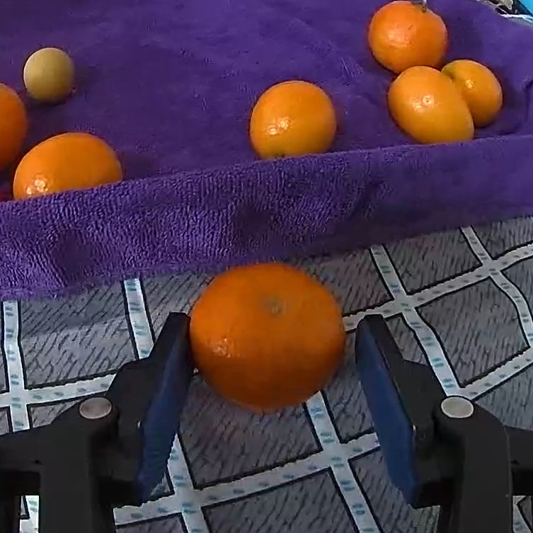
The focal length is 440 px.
1. Test: the orange @ (265, 328) width greater than 0.02m?
yep
2. Say the depth of the purple towel @ (175, 34). [m]
0.214m
3. How much distance separates the camera from the orange @ (265, 328)? [m]
0.099m
